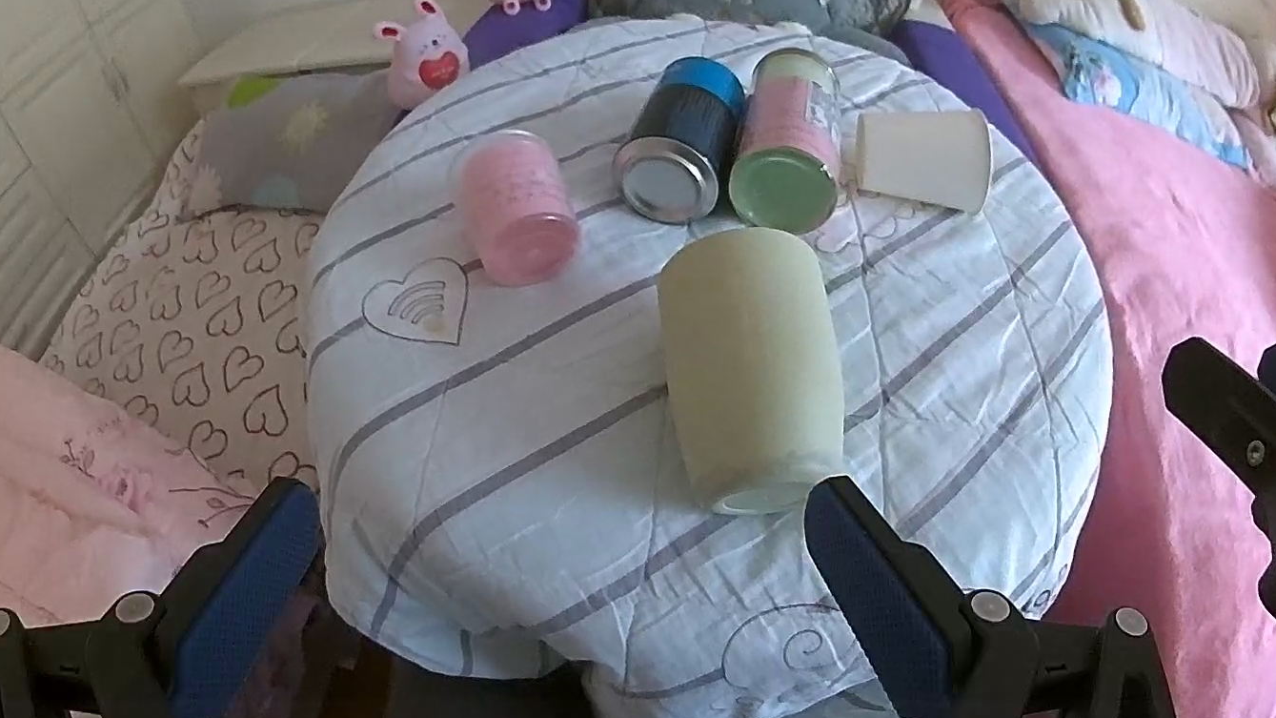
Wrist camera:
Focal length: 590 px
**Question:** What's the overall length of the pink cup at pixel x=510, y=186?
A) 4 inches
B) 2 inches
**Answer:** A) 4 inches

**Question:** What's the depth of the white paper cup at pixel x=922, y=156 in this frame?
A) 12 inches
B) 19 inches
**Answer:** A) 12 inches

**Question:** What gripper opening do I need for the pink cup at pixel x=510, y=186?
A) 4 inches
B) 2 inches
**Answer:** B) 2 inches

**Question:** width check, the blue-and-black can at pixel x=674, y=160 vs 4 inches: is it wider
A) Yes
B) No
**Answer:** B) No

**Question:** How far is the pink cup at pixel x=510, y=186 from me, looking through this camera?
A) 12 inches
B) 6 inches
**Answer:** A) 12 inches

